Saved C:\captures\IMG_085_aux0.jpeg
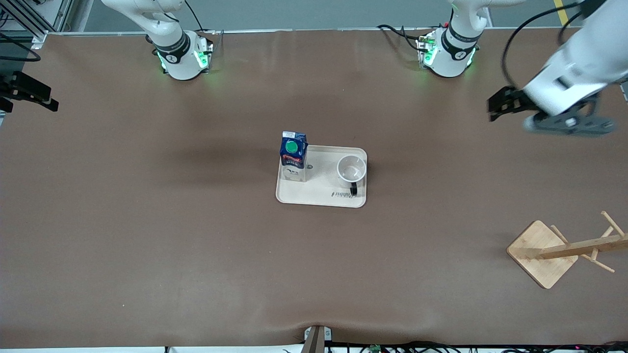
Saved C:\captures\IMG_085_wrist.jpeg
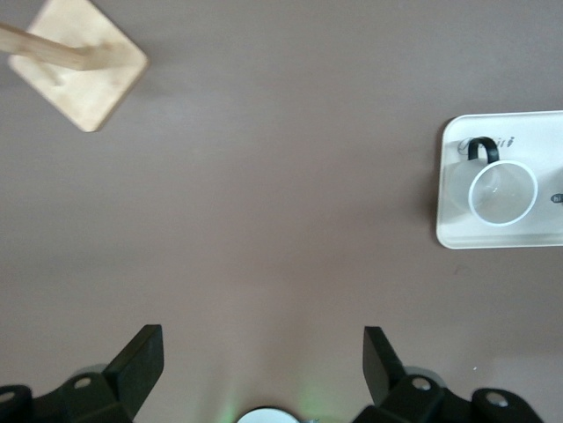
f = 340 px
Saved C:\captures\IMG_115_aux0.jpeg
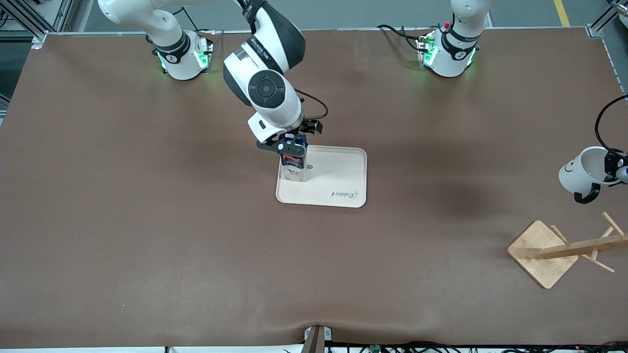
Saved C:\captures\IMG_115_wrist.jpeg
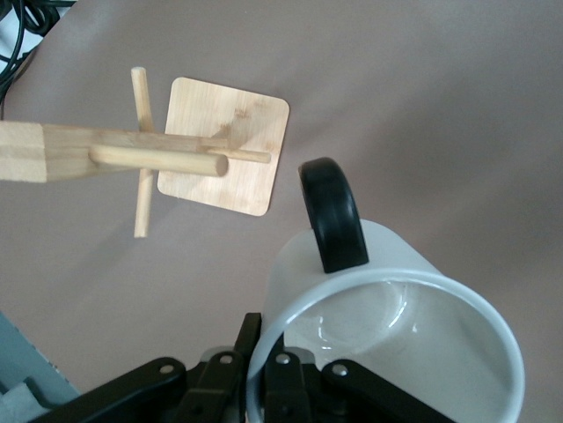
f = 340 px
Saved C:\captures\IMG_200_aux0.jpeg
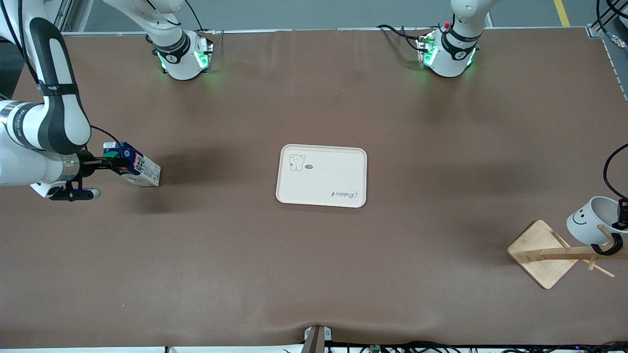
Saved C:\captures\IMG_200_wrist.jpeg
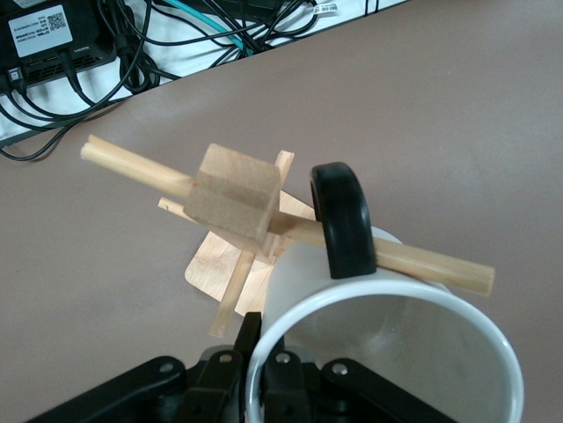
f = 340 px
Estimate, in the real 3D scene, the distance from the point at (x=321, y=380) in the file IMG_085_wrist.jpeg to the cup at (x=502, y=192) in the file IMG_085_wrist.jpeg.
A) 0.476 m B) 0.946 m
A)
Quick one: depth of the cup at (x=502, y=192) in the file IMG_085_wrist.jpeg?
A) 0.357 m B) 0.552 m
B)
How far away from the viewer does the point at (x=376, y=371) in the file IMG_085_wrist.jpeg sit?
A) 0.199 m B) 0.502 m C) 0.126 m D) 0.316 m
C)
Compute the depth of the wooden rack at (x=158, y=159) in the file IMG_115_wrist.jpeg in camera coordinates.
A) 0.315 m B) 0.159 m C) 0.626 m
B)
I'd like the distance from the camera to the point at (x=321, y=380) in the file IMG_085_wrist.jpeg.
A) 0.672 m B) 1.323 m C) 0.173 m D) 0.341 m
A)
